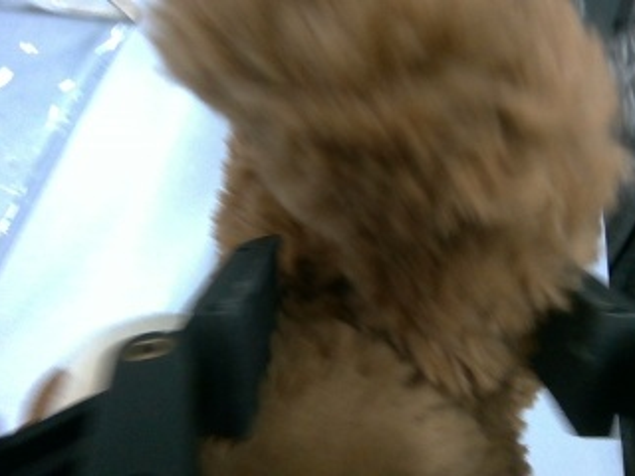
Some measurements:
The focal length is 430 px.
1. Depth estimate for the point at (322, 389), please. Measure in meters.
0.090 m
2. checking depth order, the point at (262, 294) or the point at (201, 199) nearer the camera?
The point at (262, 294)
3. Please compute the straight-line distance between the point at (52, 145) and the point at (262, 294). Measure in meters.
0.231 m
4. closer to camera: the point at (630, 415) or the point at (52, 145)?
The point at (630, 415)
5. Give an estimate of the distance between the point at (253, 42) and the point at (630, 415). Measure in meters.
0.091 m
